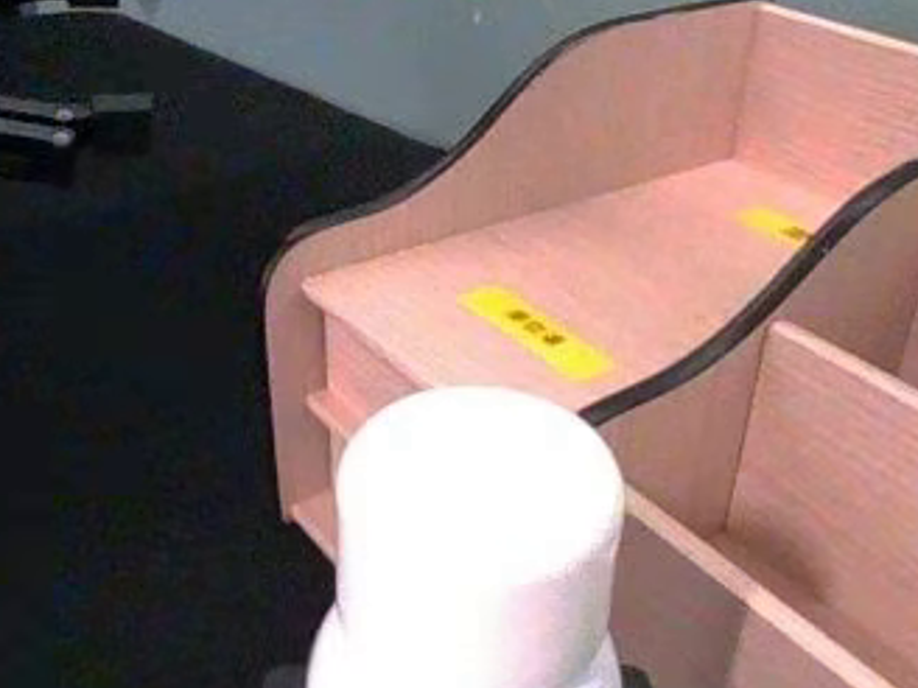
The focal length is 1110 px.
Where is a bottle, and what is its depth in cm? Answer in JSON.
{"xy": [463, 683], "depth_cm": 12.2}
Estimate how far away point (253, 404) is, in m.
0.40
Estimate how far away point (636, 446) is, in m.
0.24
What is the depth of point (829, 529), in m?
0.24
